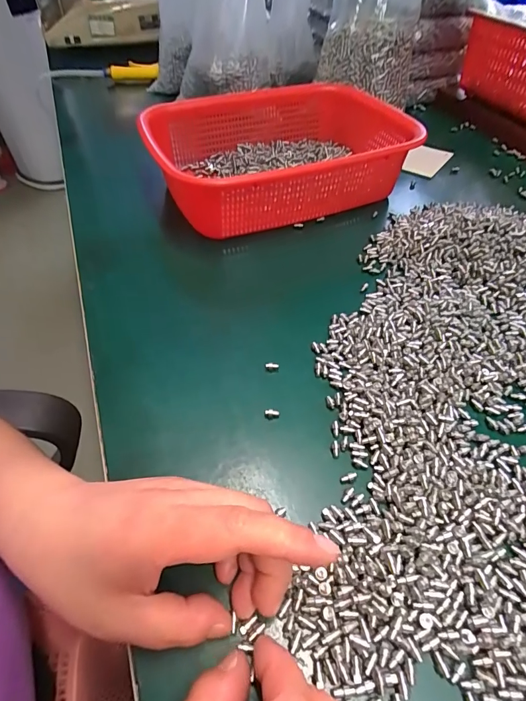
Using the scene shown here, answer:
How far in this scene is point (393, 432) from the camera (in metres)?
0.253

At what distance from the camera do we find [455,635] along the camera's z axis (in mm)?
188

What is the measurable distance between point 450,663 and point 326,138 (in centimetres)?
55.7

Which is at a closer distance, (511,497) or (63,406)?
(511,497)

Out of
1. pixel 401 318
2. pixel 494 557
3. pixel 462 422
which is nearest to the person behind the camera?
pixel 494 557

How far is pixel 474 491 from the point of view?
0.229 m

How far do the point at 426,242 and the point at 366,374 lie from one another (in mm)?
181

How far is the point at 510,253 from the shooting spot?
0.362 meters

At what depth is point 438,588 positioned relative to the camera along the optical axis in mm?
197

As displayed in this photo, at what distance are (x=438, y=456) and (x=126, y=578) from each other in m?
0.188

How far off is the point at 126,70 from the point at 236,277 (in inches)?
25.53

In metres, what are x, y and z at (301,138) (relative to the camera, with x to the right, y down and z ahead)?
(0.053, -0.289, 0.531)

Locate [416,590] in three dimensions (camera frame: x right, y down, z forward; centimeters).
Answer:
(7.7, 12.0, 19.5)

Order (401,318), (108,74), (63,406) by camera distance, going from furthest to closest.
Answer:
(108,74) → (63,406) → (401,318)

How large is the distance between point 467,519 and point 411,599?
0.188 feet

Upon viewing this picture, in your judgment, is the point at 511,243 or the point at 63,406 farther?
the point at 63,406

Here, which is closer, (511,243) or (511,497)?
(511,497)

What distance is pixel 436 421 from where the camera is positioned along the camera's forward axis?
0.257 meters

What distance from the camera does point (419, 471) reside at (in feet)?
0.771

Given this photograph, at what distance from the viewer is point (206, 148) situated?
509 mm

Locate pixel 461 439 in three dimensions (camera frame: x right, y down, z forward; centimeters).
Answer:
(13.1, 5.9, 25.6)

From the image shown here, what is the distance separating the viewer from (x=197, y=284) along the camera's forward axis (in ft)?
1.304

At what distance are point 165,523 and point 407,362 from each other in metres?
0.205
